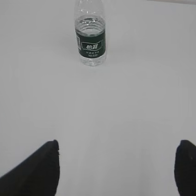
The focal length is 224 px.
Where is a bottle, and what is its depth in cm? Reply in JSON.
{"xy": [91, 36], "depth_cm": 42.2}
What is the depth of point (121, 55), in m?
0.514
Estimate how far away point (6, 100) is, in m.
0.414
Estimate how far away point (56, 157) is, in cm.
11.2
